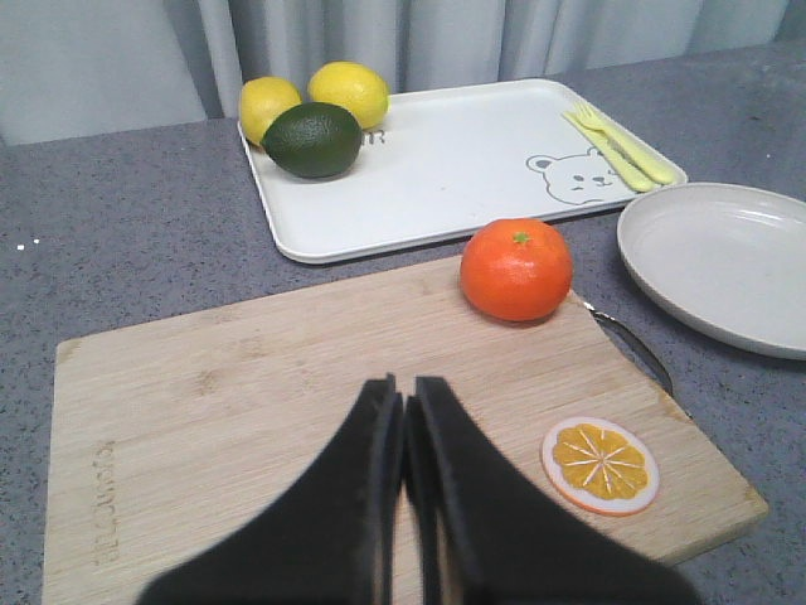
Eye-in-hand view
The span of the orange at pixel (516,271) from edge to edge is 69 millimetres.
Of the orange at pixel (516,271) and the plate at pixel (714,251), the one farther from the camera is the plate.
